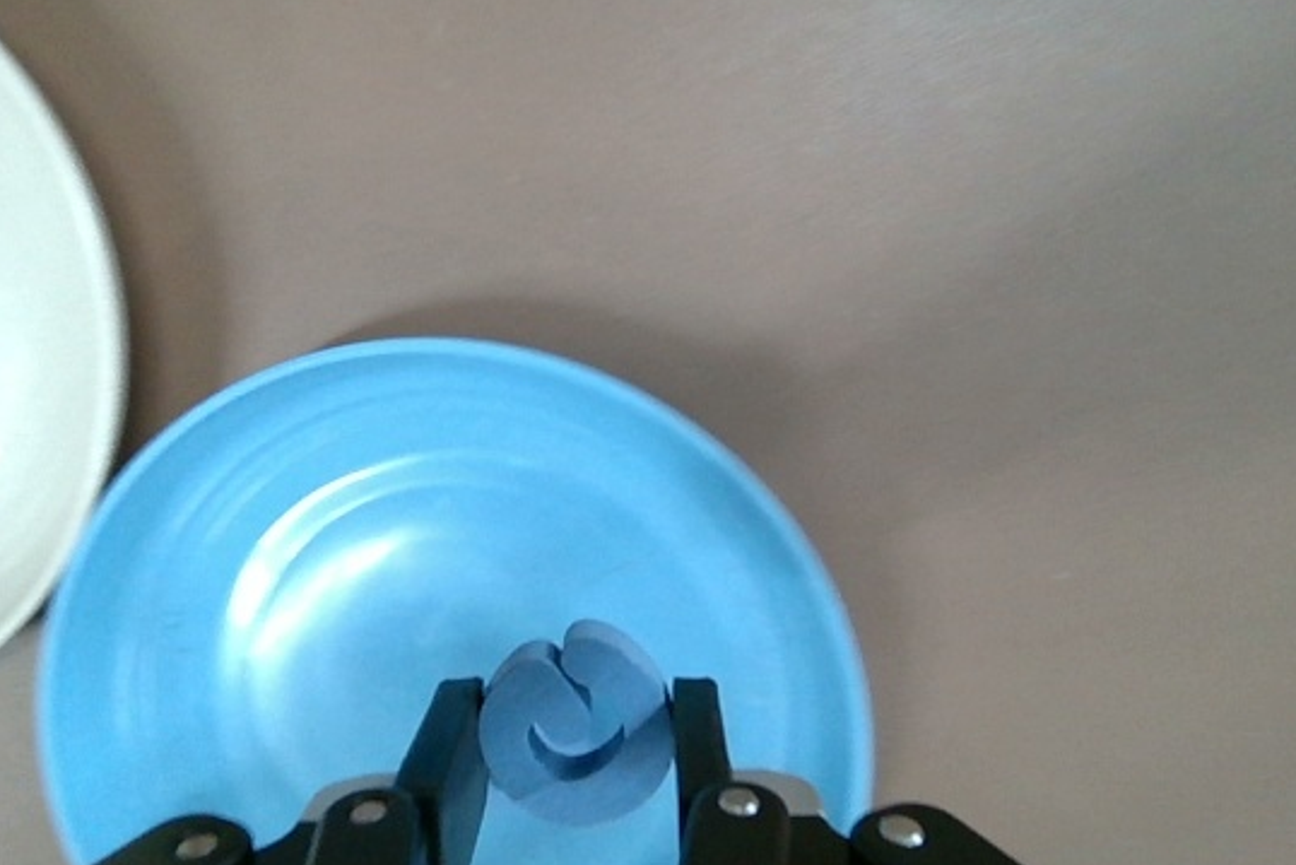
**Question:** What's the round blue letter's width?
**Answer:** 2.9 cm

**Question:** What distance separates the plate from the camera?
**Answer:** 24.0 cm

